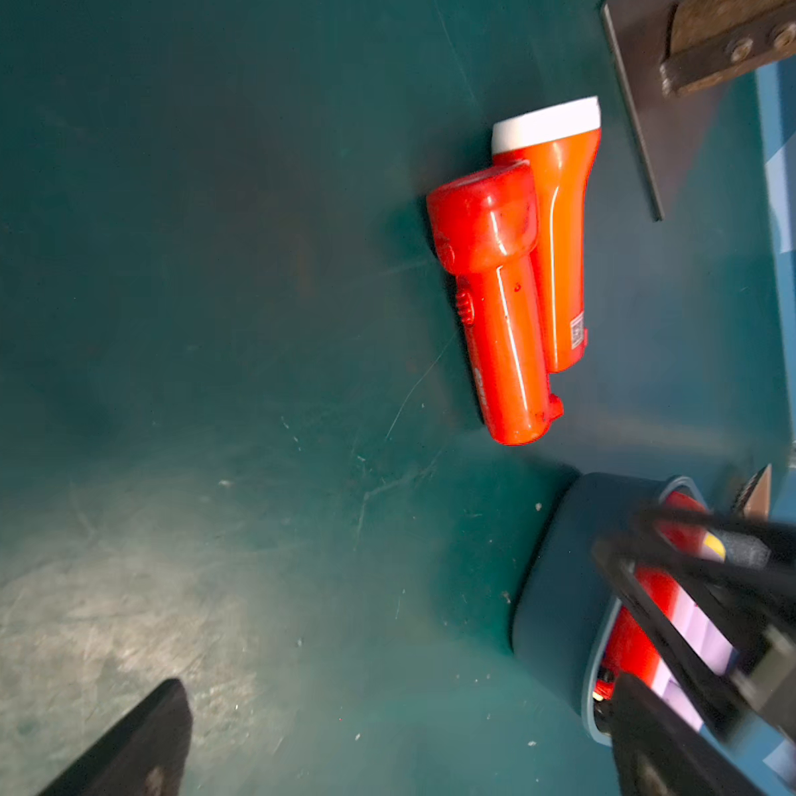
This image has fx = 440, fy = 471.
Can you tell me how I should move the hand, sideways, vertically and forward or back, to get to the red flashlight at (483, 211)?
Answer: Reaching the red flashlight at (483, 211) means the fingers travel 3.3 centimeters to the right, 7.8 centimeters up and 12.5 centimeters forward.
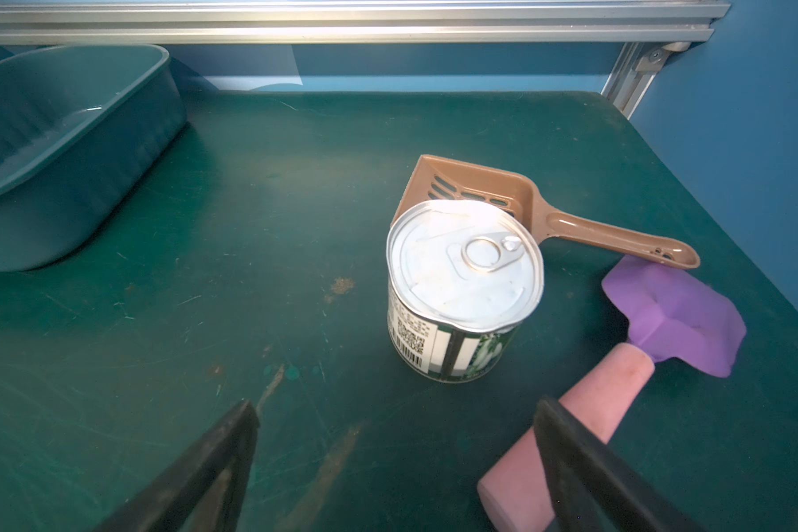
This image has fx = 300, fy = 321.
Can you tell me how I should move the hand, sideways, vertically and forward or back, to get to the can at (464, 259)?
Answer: Reaching the can at (464, 259) means the fingers travel 3.9 centimeters to the right, 1.8 centimeters up and 7.2 centimeters forward.
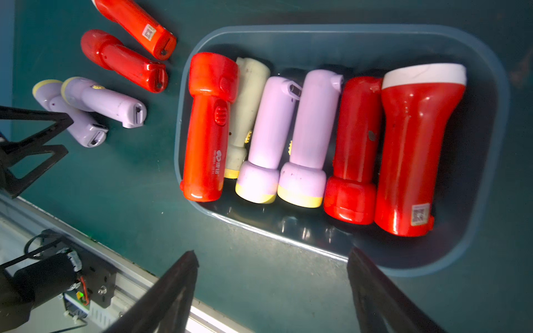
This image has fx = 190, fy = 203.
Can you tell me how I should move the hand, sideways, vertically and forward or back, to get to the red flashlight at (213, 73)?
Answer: Reaching the red flashlight at (213, 73) means the fingers travel 4.7 centimeters to the left, 7.7 centimeters up and 11.3 centimeters forward.
